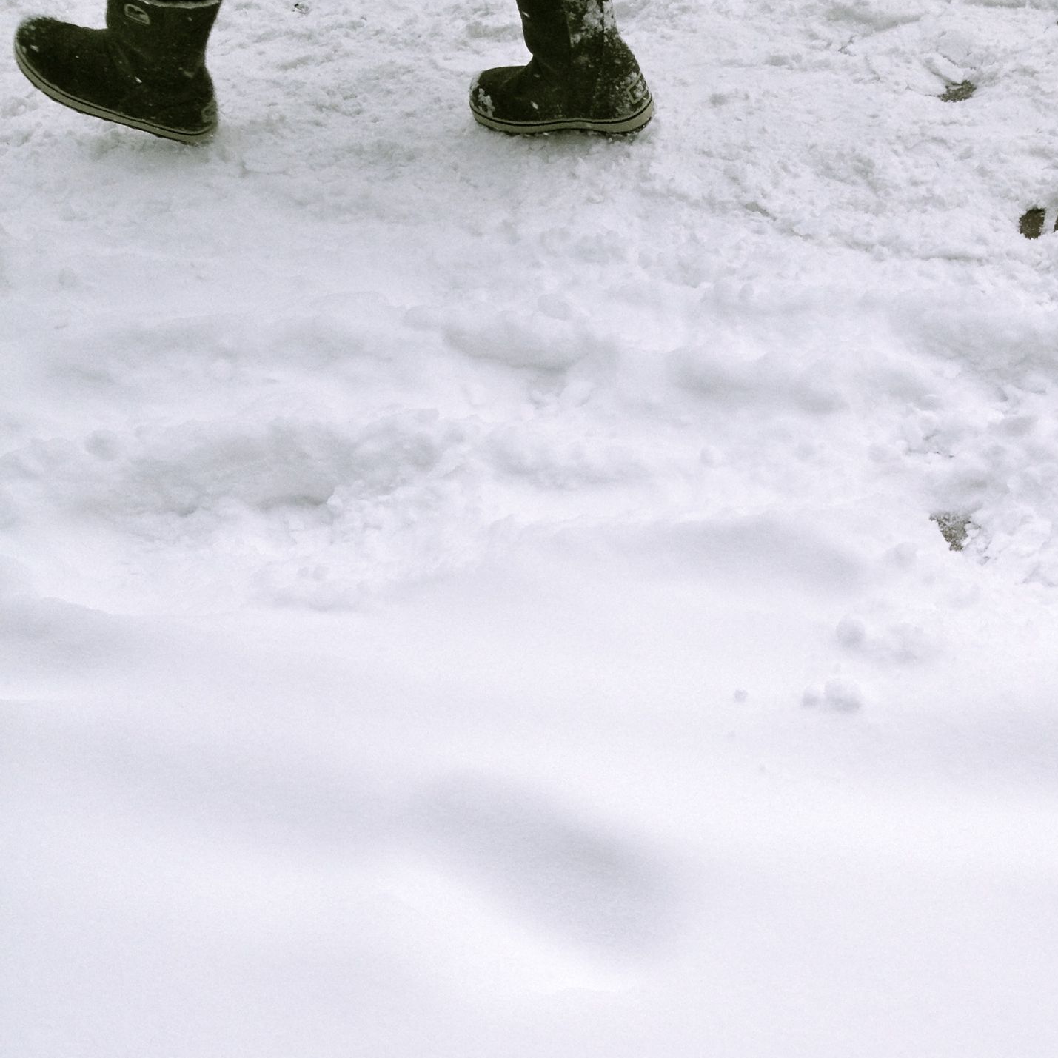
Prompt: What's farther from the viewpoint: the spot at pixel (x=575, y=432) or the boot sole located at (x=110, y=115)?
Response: boot sole located at (x=110, y=115)

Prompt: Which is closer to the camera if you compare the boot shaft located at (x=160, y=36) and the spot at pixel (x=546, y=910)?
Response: spot at pixel (x=546, y=910)

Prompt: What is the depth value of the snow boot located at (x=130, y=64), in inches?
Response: 94

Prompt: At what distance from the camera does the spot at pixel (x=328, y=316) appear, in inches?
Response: 85

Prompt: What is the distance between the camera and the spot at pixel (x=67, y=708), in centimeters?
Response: 176

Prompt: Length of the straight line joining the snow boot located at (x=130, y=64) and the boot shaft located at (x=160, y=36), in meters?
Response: 0.08

